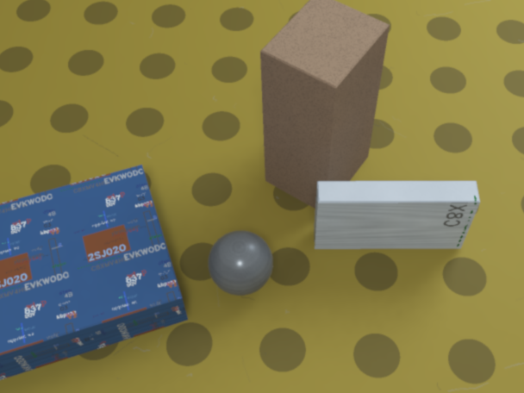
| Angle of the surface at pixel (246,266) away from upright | 52° |
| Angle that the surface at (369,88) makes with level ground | 90° |
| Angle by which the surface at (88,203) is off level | 0° |
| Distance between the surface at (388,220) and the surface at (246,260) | 0.090 m |
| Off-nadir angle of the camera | 34° |
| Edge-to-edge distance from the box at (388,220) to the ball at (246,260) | 0.031 m |
